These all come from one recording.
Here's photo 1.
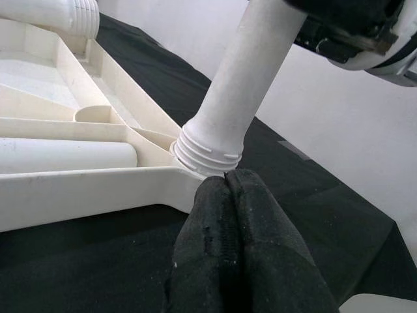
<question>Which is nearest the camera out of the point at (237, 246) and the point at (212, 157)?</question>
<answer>The point at (237, 246).</answer>
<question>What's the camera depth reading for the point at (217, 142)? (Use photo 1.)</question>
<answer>Approx. 220 mm.</answer>
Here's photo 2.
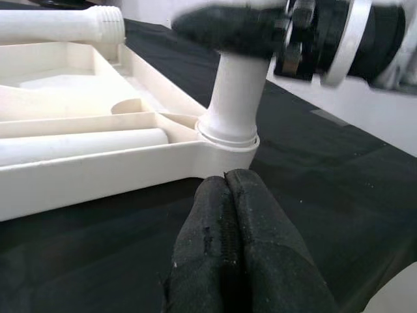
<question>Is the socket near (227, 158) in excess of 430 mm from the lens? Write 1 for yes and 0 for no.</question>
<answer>0</answer>
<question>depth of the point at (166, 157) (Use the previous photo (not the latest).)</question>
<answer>Approx. 234 mm.</answer>
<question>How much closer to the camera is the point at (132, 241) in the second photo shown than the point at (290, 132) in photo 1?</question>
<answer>337 mm.</answer>
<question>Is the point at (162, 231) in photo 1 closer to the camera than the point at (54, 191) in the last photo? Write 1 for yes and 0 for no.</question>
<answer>0</answer>
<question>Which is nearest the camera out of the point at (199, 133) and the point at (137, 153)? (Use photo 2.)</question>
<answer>The point at (137, 153).</answer>
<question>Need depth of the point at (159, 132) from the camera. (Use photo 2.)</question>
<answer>Approx. 234 mm.</answer>
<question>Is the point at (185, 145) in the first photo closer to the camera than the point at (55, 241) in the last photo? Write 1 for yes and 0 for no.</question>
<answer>0</answer>
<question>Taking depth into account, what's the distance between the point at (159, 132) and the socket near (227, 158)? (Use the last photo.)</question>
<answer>Approx. 63 mm.</answer>
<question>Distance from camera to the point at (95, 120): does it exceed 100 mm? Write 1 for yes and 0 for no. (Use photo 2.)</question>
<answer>1</answer>
